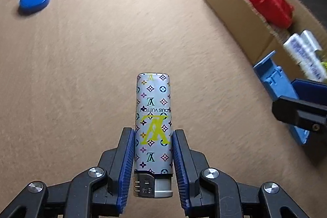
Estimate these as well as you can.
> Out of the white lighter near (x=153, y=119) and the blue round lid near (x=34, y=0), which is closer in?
The white lighter is nearer the lens.
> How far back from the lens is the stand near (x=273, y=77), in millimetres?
Around 138 millimetres.
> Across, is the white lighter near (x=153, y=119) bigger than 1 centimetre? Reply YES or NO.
YES
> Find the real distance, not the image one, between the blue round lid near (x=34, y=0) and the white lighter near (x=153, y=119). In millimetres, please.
It comes to 257 millimetres.
